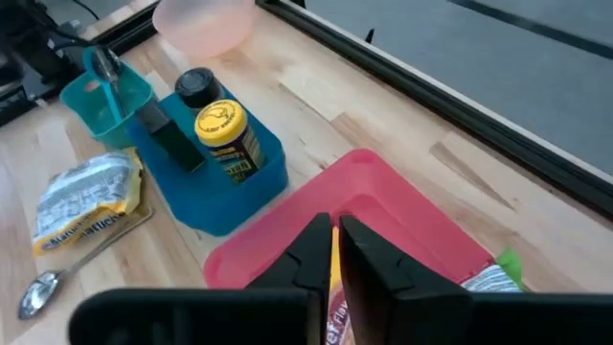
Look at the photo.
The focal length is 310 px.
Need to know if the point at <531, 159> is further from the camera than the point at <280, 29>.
No
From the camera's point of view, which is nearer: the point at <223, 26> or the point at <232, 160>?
The point at <232, 160>
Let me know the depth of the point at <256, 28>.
55.0 cm
